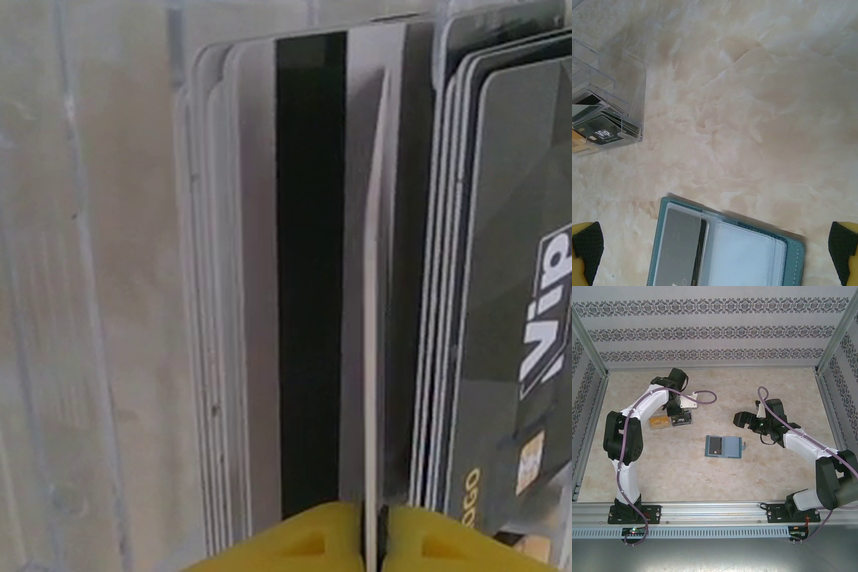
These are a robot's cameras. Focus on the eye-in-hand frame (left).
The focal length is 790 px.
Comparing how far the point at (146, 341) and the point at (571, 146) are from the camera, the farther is the point at (146, 341).
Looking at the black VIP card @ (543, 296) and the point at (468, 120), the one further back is the black VIP card @ (543, 296).
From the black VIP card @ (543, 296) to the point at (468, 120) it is 0.040 m.
